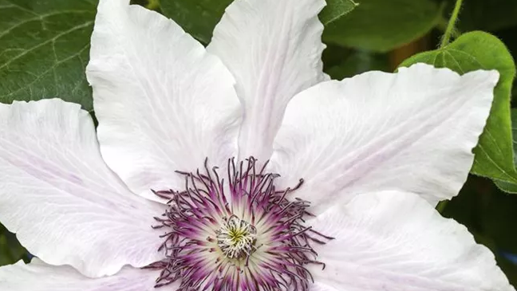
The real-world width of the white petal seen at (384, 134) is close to 0.031 m.
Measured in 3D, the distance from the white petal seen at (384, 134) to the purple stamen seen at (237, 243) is 0.055 m.
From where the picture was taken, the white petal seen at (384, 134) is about 0.301 m away.
